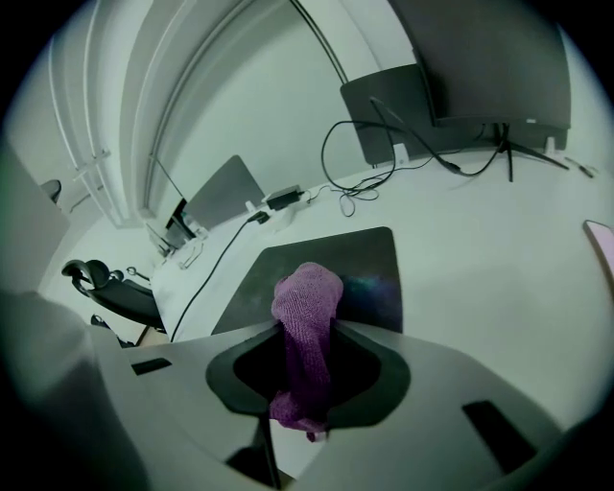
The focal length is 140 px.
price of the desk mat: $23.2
1. How much further away from here is pixel 253,245 than pixel 290,352? Use mm. Reply in plain English.
Just about 279 mm.
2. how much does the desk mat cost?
the desk mat costs $23.2.
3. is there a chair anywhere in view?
yes, there's a dark office chair on the left.
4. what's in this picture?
a gripper is holding a crumpled purple cloth over a white desk with a dark mat, a monitor and some black cables on it.
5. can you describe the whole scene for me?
it's a fisheye view of a white desk in an office-like room, with a gripper holding a purple cloth in front of a dark mat. a black monitor and some loose black cables are toward the back of the desk. an office chair is off to the left, and there are pipes along the pale wall.
